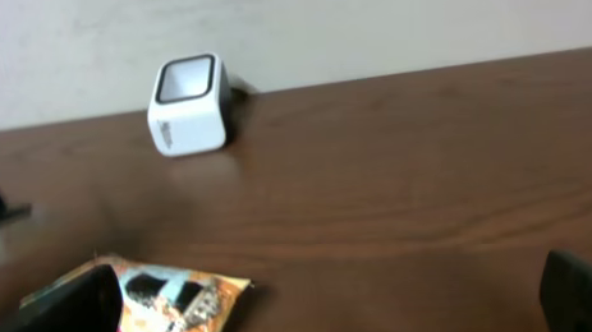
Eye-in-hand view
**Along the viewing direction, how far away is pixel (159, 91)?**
20.1 inches

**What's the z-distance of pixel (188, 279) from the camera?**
10.8 inches

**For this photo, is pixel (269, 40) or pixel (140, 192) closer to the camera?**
pixel (140, 192)

